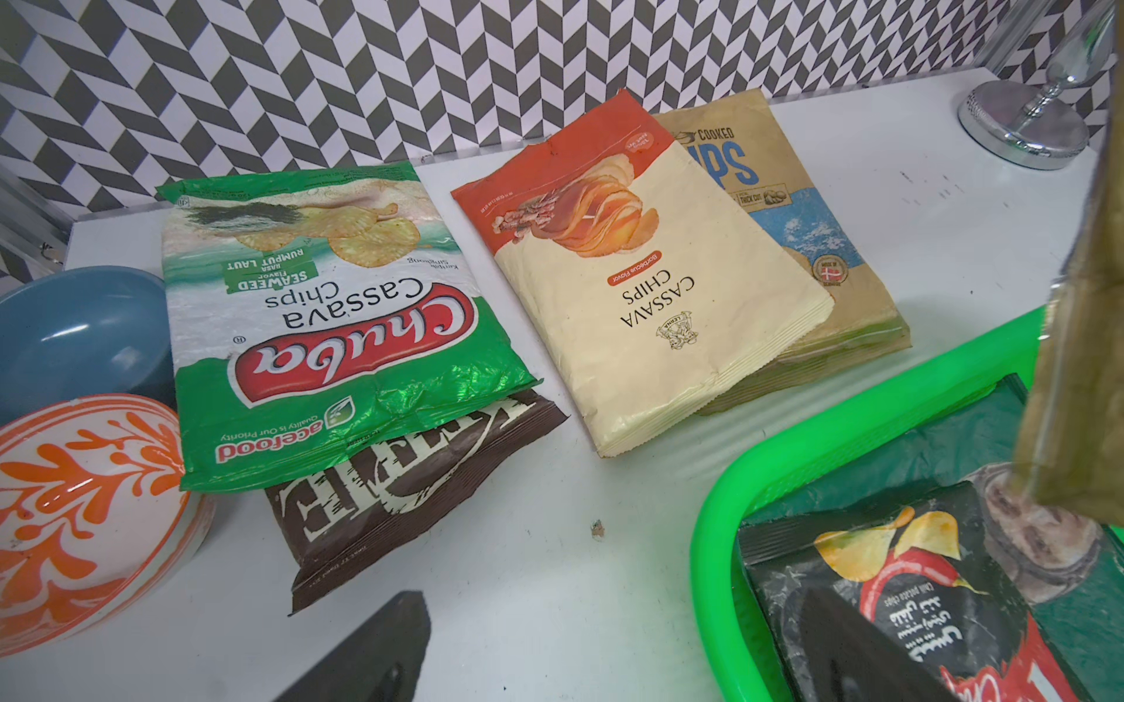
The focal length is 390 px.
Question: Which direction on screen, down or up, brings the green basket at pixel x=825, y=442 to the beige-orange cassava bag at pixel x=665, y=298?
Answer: Up.

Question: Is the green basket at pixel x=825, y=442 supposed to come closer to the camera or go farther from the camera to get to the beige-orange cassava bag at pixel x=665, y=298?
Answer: Farther.

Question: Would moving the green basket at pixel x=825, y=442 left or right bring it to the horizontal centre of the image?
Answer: Left.

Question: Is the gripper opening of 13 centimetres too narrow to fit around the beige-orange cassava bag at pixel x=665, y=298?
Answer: Yes.

